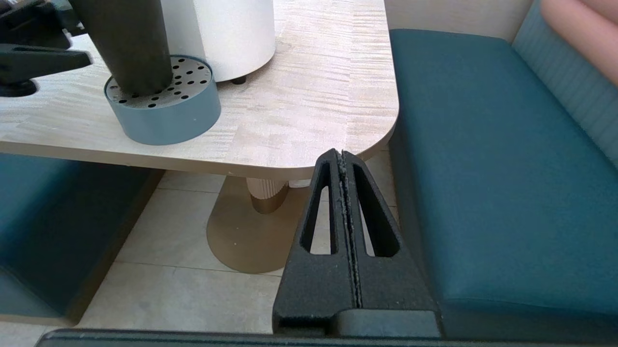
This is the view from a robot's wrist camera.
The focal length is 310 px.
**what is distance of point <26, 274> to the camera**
0.693 m

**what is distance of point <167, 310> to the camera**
0.921 m

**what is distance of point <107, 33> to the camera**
0.287 m

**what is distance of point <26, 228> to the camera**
0.683 m

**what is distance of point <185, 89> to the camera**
0.347 m

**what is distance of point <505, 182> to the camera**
0.728 m

